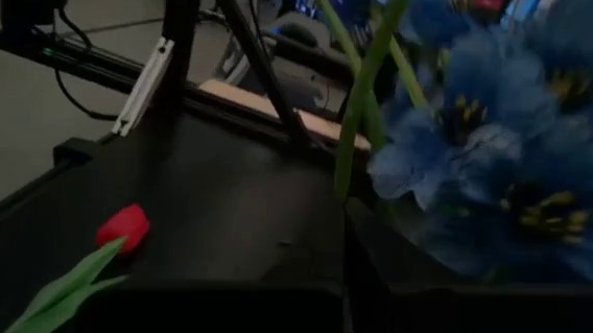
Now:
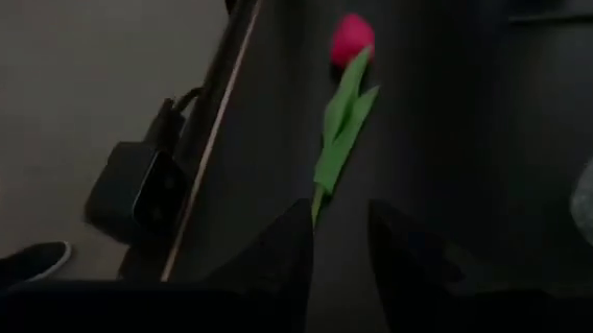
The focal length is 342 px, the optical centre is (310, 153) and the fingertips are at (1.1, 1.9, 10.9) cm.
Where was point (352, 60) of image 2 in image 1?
[105, 245]
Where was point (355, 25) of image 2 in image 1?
[127, 215]
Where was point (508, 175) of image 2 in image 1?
out of view
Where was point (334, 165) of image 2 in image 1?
out of view
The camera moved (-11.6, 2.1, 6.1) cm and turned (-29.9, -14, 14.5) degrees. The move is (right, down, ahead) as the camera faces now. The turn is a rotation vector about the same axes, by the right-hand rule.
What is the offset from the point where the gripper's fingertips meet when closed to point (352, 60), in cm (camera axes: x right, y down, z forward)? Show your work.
Same point in image 1: (105, 245)
Lens distortion: small
Without the rotation = (105, 245) rotated by (29.9, 14, -14.5) degrees = (214, 97)
Disparity in x = 214 - 352 = -138 px
Pixels from centre = 214 - 310 = -96 px
Depth = (focal length * move right - pixels from centre * move ahead) / disparity = (342 * (-11.6) - (-96) * 6.1) / (-138) = (-3967.2 - (-585.6)) / (-138) = -3381.6 / (-138) = 24.5 cm
Right of the camera = (x - centre x) * depth / focal length = (352 - 310) * 24.5 / 342 = 3.0 cm
Down from the camera = (y - centre y) * depth / focal length = (60 - 153) * 24.5 / 342 = -6.7 cm
Offset = (right, down, depth) - fingertips = (3.0, -6.7, 24.5) - (1.1, 1.9, 10.9) = (1.9, -8.6, 13.6) cm
Is that point where the fingertips would close? no
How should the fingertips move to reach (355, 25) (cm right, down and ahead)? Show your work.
Same point in image 1: (127, 215)
Lens distortion: small
Without the rotation = (127, 215) rotated by (29.9, 14, -14.5) degrees = (220, 67)
Disparity in x = 220 - 355 = -135 px
Pixels from centre = 220 - 310 = -90 px
Depth = (focal length * move right - pixels from centre * move ahead) / disparity = (342 * (-11.6) - (-90) * 6.1) / (-135) = (-3967.2 - (-549)) / (-135) = -3418.2 / (-135) = 25.3 cm
Right of the camera = (x - centre x) * depth / focal length = (355 - 310) * 25.3 / 342 = 3.3 cm
Down from the camera = (y - centre y) * depth / focal length = (25 - 153) * 25.3 / 342 = -9.5 cm
Offset = (right, down, depth) - fingertips = (3.3, -9.5, 25.3) - (1.1, 1.9, 10.9) = (2.2, -11.4, 14.4) cm
Is that point where the fingertips would close? no
